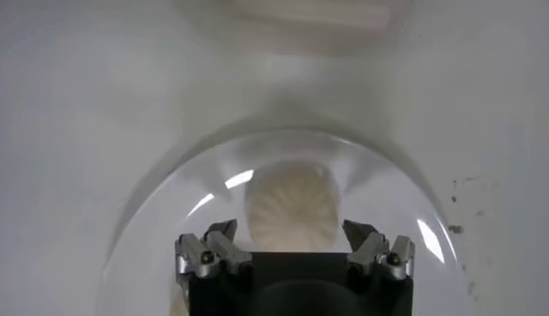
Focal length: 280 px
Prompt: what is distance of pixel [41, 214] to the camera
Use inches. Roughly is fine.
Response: 10 inches

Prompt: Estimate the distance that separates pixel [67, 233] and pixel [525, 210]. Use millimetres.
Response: 436 millimetres

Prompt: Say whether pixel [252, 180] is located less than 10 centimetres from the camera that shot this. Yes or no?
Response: No

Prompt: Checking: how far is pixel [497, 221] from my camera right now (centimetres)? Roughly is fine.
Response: 28 centimetres

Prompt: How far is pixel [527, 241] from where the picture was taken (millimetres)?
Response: 279 millimetres

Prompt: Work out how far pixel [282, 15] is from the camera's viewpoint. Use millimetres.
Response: 267 millimetres

